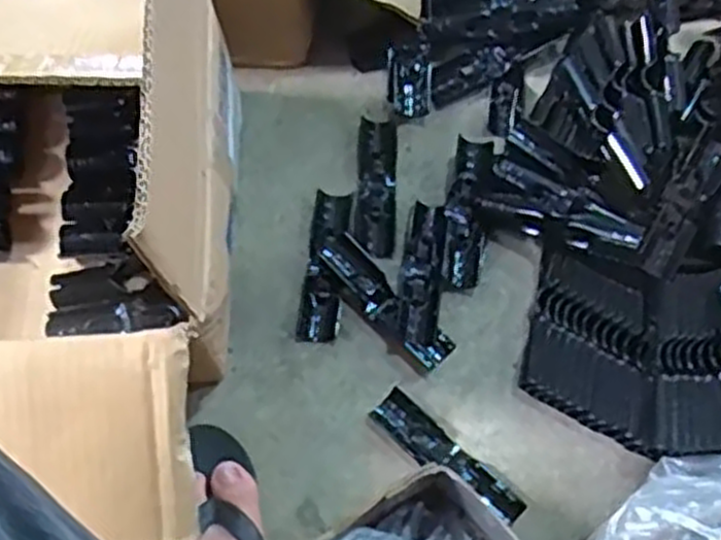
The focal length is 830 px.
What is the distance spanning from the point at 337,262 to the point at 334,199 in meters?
0.055

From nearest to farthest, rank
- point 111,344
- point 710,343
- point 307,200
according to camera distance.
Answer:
point 111,344 < point 710,343 < point 307,200

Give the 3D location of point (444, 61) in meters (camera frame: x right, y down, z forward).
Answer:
(0.075, -0.185, 0.732)

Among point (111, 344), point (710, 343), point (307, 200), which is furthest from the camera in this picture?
point (307, 200)

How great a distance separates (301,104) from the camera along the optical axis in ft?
2.417

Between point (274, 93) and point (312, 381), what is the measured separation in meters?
0.266

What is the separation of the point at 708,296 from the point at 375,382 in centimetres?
25.4

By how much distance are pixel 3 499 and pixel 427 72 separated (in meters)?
0.502

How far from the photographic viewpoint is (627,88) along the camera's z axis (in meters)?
0.674

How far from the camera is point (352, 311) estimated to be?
656 mm

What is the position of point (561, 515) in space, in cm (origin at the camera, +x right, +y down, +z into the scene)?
(14.7, 17.9, 60.2)

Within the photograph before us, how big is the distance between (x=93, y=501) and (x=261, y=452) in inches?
5.46

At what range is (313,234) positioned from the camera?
682mm

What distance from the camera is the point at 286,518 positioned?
60.8 cm

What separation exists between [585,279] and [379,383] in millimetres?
179

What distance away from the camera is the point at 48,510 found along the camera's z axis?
1.302 feet

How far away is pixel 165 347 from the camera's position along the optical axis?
514 mm

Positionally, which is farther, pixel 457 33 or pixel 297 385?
pixel 457 33

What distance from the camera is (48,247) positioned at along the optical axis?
2.183 feet

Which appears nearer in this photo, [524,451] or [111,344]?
[111,344]

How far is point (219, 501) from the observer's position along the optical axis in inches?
22.59

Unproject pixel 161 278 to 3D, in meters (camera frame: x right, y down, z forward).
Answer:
(-0.108, 0.005, 0.449)

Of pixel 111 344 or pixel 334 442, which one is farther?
pixel 334 442
